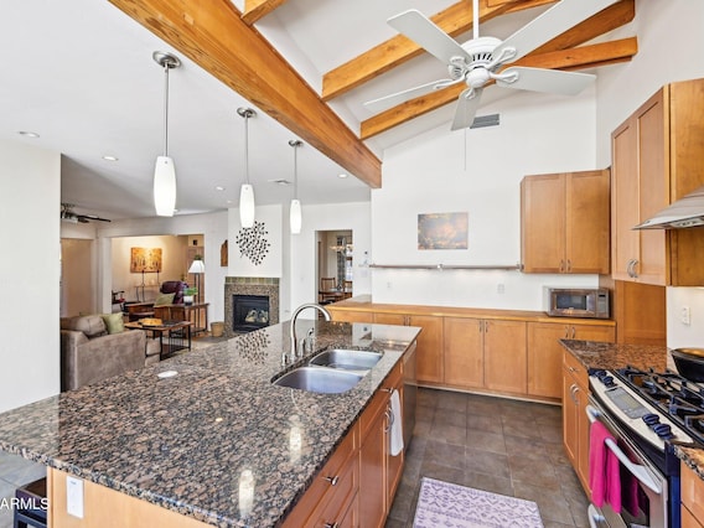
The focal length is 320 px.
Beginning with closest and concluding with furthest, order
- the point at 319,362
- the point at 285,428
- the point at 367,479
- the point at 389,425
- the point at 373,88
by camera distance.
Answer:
the point at 285,428, the point at 367,479, the point at 389,425, the point at 319,362, the point at 373,88

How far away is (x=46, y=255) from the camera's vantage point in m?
3.00

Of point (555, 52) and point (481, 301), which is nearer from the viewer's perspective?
point (555, 52)

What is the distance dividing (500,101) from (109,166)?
468cm

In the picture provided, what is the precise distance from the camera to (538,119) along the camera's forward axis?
12.5ft

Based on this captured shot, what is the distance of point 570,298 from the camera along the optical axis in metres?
3.38

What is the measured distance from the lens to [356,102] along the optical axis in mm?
3068

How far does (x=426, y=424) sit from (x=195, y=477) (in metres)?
2.60

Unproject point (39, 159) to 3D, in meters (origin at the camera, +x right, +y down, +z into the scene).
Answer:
(-2.85, -0.96, 2.99)

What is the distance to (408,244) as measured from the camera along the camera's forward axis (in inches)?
177

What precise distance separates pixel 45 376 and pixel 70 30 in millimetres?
2998

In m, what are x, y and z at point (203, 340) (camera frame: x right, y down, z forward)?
(-2.96, 1.53, 6.51)

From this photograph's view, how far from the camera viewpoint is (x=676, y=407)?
125cm

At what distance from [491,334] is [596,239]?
144 centimetres

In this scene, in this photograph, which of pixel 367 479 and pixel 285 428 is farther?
pixel 367 479

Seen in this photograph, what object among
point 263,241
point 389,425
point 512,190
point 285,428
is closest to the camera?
point 285,428

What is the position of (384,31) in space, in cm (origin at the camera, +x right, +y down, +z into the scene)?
(24, -166, 230)

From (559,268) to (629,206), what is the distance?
4.81 ft

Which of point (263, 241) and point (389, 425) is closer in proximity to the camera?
point (389, 425)

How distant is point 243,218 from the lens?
2167 millimetres

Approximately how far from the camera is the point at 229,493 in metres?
0.81

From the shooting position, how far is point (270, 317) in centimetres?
623

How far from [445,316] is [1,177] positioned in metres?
4.35
